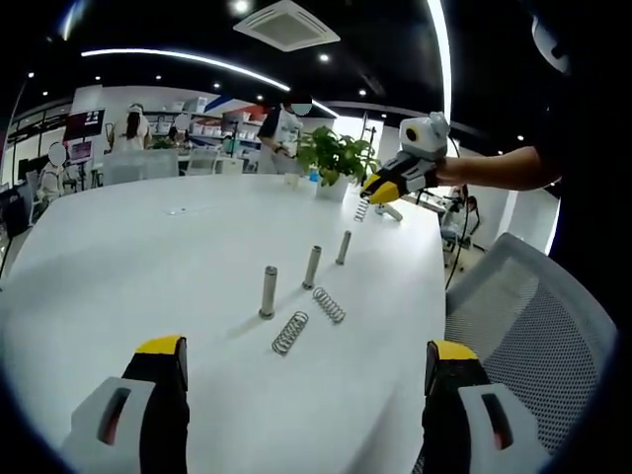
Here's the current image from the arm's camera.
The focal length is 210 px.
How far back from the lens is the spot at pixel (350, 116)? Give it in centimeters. about 500.8 cm
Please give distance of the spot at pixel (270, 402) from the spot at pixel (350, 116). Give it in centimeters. about 628.4 cm
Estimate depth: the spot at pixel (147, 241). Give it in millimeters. about 282 mm
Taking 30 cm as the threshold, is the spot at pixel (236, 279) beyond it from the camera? no
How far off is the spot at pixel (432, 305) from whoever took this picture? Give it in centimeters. about 28.0 cm
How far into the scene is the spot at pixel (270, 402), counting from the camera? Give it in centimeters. about 12.1 cm
